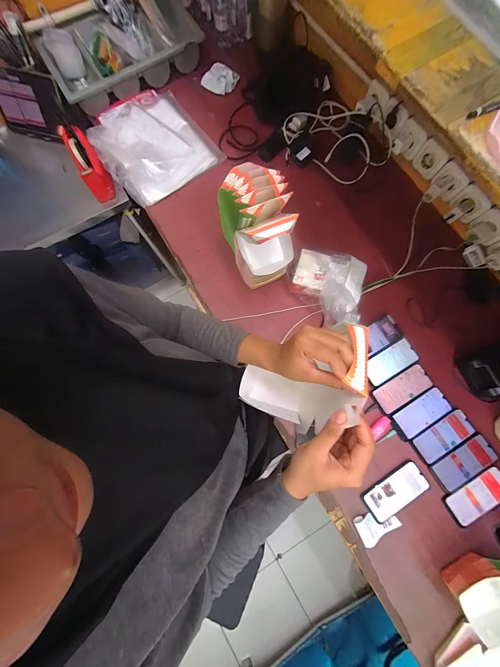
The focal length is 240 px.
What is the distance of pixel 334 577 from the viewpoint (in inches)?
49.60

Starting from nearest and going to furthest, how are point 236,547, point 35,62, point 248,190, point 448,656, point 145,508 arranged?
point 145,508, point 236,547, point 248,190, point 448,656, point 35,62

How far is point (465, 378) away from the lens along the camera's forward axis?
641 millimetres

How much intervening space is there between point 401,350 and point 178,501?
672 millimetres

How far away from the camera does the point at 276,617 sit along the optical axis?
1.26 m

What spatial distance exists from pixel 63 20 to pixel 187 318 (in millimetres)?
1149

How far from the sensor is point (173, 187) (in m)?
0.77

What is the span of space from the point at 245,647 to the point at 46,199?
2286 mm

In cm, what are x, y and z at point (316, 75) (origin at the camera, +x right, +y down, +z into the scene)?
(22.7, -88.3, 81.6)

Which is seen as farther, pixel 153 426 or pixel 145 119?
pixel 145 119

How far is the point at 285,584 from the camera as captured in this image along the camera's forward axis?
53.07 inches

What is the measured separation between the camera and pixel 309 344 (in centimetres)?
29.5

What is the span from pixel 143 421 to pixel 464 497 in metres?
0.82

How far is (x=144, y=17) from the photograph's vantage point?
30.50 inches

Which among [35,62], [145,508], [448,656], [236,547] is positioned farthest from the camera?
[35,62]

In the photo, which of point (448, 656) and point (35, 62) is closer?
point (448, 656)

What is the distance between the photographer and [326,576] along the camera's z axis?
128.1 cm

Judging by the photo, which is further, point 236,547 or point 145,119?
point 145,119

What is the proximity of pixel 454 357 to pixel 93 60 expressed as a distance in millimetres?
1420

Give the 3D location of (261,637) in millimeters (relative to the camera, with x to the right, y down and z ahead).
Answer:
(58, 1560, 1220)

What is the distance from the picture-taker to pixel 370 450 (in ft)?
0.88

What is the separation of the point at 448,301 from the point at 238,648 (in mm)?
1901

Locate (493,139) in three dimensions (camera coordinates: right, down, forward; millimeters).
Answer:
(313, -248, 305)
